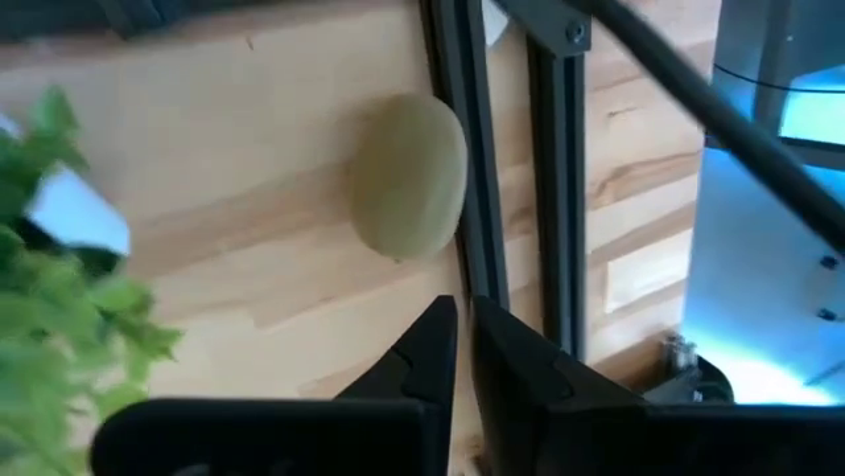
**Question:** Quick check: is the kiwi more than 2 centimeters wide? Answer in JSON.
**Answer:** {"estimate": true}

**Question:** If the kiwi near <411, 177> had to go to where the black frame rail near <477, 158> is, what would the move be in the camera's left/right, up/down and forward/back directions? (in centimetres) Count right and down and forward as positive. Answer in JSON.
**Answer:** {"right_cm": 3, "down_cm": -1, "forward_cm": 3}

